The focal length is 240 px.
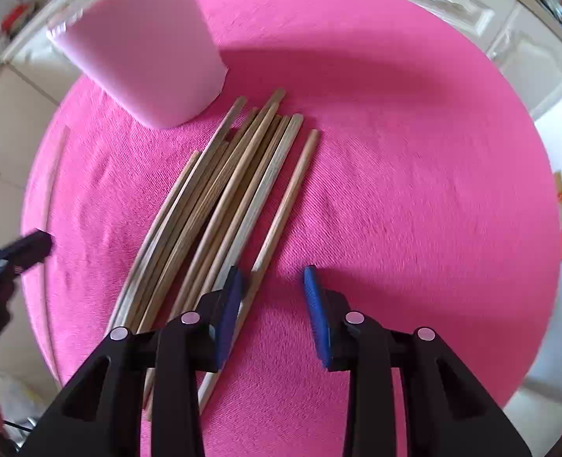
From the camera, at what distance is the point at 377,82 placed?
0.139 m

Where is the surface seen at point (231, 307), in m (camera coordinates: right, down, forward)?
(-0.020, 0.033, 0.096)

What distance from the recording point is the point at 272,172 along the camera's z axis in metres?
0.133

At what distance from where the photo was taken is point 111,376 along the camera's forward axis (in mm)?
48

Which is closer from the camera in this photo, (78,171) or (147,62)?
(147,62)

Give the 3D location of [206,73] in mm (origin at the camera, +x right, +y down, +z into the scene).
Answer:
(-44, -91, 117)

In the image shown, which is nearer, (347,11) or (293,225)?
(293,225)

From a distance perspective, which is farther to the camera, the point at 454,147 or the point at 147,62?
the point at 454,147

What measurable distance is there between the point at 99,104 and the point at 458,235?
314mm

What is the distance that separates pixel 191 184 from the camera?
13.3 centimetres

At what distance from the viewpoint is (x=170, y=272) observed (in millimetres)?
127

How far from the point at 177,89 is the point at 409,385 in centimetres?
17.4

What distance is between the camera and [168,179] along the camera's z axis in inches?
5.55

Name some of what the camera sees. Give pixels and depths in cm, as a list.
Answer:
- pink mat (408, 166): 13.0 cm

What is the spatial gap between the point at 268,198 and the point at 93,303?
15.2 centimetres

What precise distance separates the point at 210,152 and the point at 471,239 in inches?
6.92

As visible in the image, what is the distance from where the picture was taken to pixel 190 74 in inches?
4.21

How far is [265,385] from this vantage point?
0.119m
